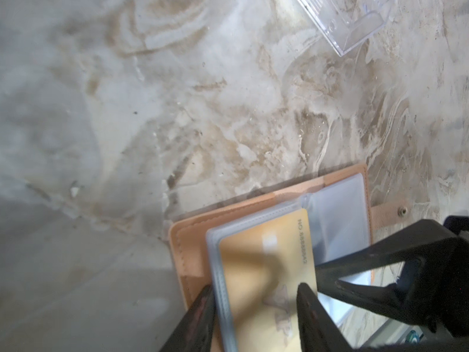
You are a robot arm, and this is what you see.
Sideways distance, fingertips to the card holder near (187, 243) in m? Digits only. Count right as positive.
-0.030

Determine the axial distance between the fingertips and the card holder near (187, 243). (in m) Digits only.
0.009

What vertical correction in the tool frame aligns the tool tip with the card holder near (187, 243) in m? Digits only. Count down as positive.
-0.024

